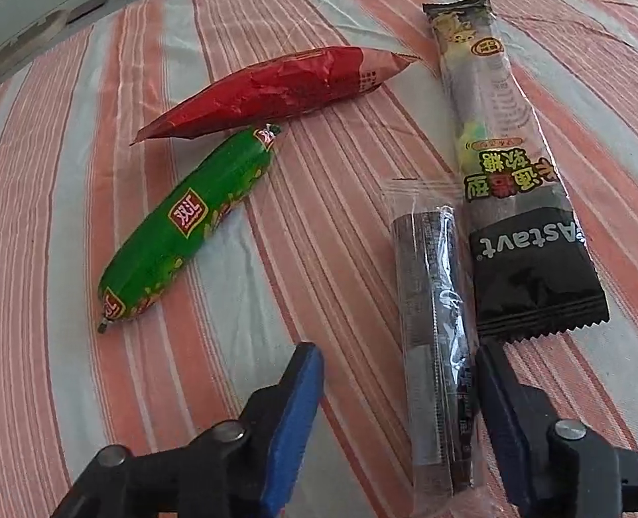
Q: Does point 627,195 or point 594,112 sit farther from the camera?
A: Point 594,112.
Q: Please compute the straight-line distance between point 594,112 and point 168,251. Roughly is fine.
A: 8in.
Q: Point 503,434 to point 145,266, how far? Roughly is fine.
A: 5in.
Q: depth of point 444,244
Roughly is fine.
A: 5in.
Q: Is point 503,434 or is point 145,266 the farther one from the camera?
A: Point 145,266.
Q: How far is point 111,310 from where the picture was taken? Roughly is fine.
A: 5in.
Q: Point 168,251 — depth? Roughly is fine.
A: 6in.
Q: Say how far point 111,310 is from point 627,195. Roughly is fine.
A: 8in.
